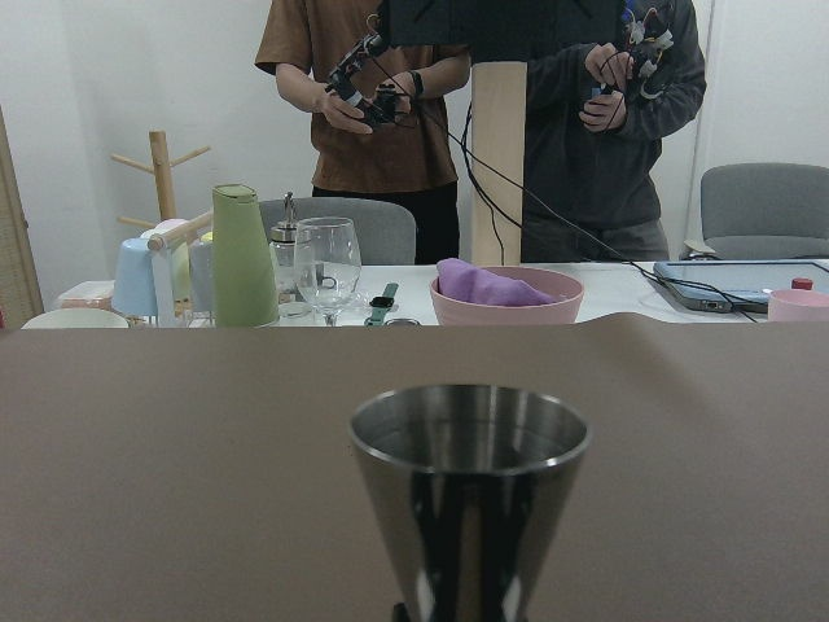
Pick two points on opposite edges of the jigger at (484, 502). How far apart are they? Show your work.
Actual span ~ 6.3 cm
Opposite edges: (371, 502), (565, 502)
Span in pixels = 565 - 371 = 194 px
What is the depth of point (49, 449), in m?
0.39
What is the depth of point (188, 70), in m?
2.29
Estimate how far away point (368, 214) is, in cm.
130.7
